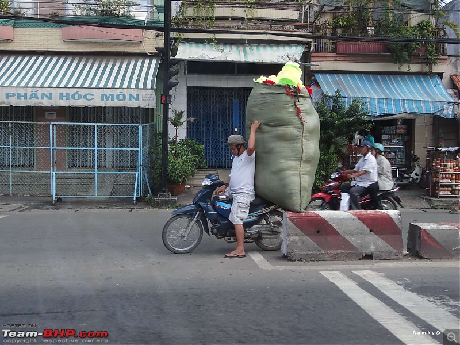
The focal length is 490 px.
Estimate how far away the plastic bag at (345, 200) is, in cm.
868.8
